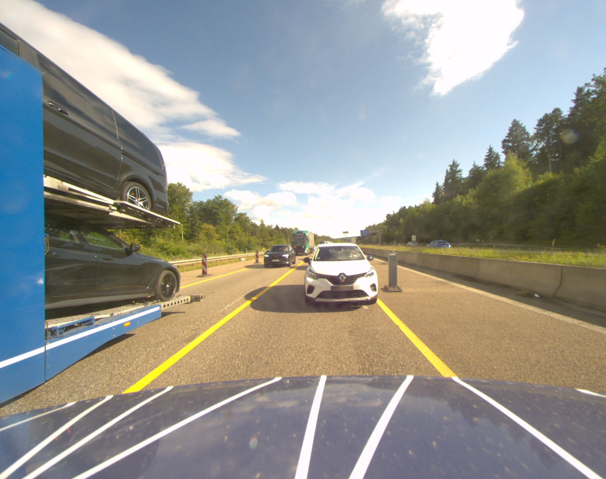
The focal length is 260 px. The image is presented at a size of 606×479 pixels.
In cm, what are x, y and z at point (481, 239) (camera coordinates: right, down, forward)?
(3338, -2, 4487)

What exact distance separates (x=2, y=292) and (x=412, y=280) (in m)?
10.9

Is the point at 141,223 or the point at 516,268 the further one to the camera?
the point at 516,268

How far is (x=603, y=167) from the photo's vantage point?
76.0 feet

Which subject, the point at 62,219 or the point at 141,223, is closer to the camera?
the point at 62,219

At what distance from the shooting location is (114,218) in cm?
423

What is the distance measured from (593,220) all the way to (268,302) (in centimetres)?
3470

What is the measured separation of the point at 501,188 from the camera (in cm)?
3766

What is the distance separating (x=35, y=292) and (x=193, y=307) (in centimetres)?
350

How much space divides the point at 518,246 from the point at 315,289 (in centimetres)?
3667

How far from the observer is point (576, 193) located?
1052 inches

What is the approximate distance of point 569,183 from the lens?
32.1 metres

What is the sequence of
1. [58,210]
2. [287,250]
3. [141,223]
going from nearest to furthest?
[58,210], [141,223], [287,250]

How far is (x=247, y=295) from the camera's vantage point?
8.89 metres

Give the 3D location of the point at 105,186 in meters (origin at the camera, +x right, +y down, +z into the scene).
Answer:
(-3.02, -0.81, 4.29)

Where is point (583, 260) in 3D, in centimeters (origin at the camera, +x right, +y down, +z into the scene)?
(826, 61, 680)

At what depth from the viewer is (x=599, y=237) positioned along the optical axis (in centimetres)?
2422

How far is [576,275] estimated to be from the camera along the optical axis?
17.8 ft

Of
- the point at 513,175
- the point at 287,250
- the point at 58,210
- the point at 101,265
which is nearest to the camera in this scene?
the point at 58,210

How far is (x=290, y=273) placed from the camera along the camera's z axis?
15.3 m

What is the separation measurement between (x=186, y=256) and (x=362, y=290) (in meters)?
29.8

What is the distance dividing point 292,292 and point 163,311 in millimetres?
4507

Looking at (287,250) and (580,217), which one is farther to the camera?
(580,217)
